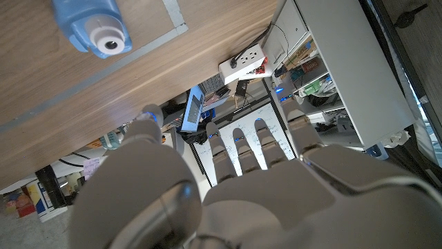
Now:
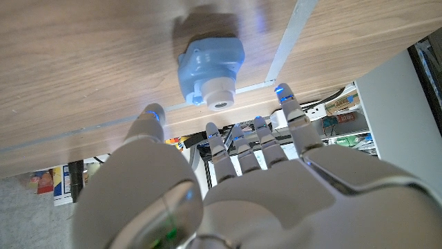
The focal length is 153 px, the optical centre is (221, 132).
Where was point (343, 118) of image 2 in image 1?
[308, 67]
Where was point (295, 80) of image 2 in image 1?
[209, 21]
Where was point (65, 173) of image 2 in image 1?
[42, 189]
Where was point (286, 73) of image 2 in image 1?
[190, 13]
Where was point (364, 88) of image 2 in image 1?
[317, 32]
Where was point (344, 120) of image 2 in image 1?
[309, 69]
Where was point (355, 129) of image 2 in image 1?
[318, 74]
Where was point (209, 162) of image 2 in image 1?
[194, 143]
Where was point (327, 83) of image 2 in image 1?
[247, 20]
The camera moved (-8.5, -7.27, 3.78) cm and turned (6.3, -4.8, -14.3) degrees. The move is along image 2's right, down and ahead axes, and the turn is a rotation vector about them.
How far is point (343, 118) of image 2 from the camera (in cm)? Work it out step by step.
Same point in image 1: (308, 67)
Lens distortion: small, but non-square pixels can throw off triangulation
Depth ≈ 176.7 cm
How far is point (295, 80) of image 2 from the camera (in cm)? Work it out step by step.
Same point in image 1: (209, 21)
Lens distortion: small, but non-square pixels can throw off triangulation
Depth ≈ 26.8 cm
